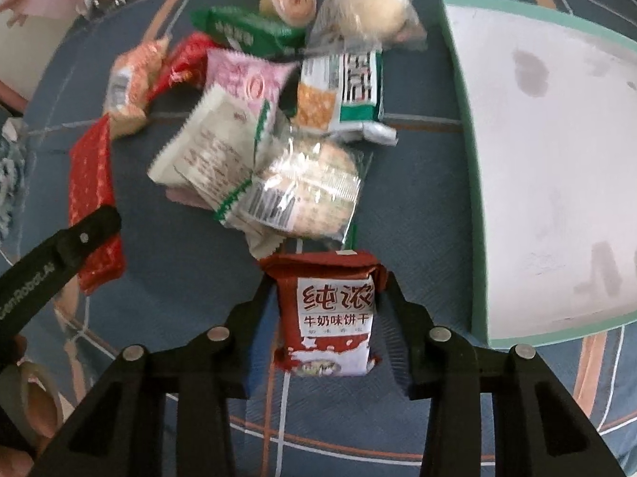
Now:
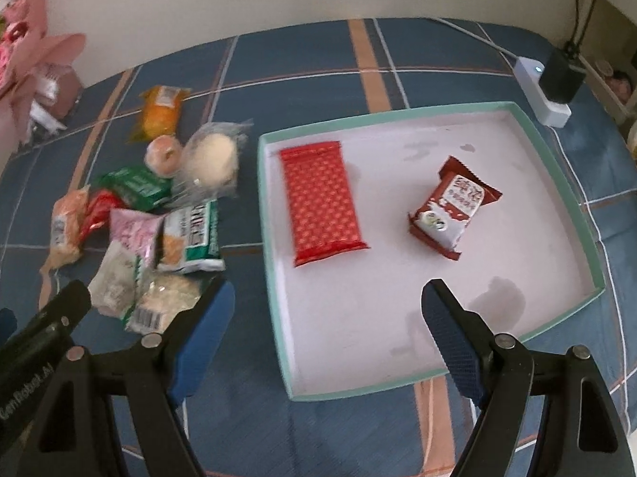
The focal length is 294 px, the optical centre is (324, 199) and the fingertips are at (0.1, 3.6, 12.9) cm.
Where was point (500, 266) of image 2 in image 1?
out of view
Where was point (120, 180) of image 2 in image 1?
[226, 17]
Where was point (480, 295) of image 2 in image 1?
out of view
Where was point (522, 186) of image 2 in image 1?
out of view
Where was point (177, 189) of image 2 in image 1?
[321, 32]
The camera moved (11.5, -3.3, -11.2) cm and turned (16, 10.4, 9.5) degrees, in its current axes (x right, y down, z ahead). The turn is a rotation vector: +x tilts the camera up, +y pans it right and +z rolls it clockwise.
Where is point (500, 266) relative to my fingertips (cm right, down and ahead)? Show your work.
Match in image 1: out of view, so can't triangulate
Depth ≈ 22.7 cm
Right of the camera ≈ 16.0 cm
Down from the camera ≈ 6.1 cm
Offset = (right, down, depth) - fingertips = (16.0, 6.1, 22.7) - (0.1, 3.6, 12.9) = (15.9, 2.5, 9.8) cm
Would the fingertips close on that exact spot? no
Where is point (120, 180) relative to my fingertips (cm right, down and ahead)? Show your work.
Match in image 1: (226, 17)
Lens distortion: too large to triangulate
Depth ≈ 26.0 cm
Right of the camera ≈ -21.9 cm
Down from the camera ≈ -2.0 cm
Offset = (right, down, depth) - fingertips = (-21.9, -2.0, 26.0) - (0.1, 3.6, 12.9) = (-22.0, -5.6, 13.1) cm
Would the fingertips close on that exact spot? no
